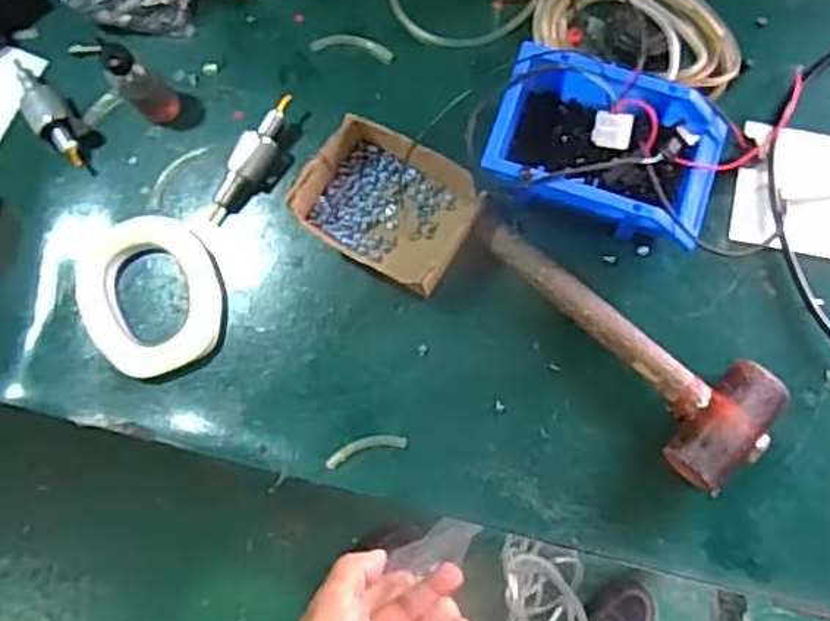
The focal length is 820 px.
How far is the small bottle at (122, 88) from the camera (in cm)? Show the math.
Edges: (69, 48), (179, 117)
Physical size: about 10.9 cm
Size in the image = sqrt((179 - 69)^2 + (117 - 48)^2) = 130 px
Depth = focal length * physical size / size in the image = 820 * 10.9 / 130 = 68.8 cm
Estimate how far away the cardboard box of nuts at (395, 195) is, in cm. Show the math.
Edges: (307, 162), (463, 248)
Physical size: about 14.7 cm
Size in the image = sqrt((463 - 307)^2 + (248 - 162)^2) = 178 px
Depth = focal length * physical size / size in the image = 820 * 14.7 / 178 = 67.7 cm
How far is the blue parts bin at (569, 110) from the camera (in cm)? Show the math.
Edges: (496, 111), (714, 183)
Physical size: about 18.7 cm
Size in the image = sqrt((714 - 496)^2 + (183 - 111)^2) = 230 px
Depth = focal length * physical size / size in the image = 820 * 18.7 / 230 = 66.7 cm
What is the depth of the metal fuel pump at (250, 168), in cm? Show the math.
Edges: (290, 94), (214, 225)
Physical size: about 13.0 cm
Size in the image = sqrt((290 - 214)^2 + (225 - 94)^2) = 151 px
Depth = focal length * physical size / size in the image = 820 * 13.0 / 151 = 70.6 cm
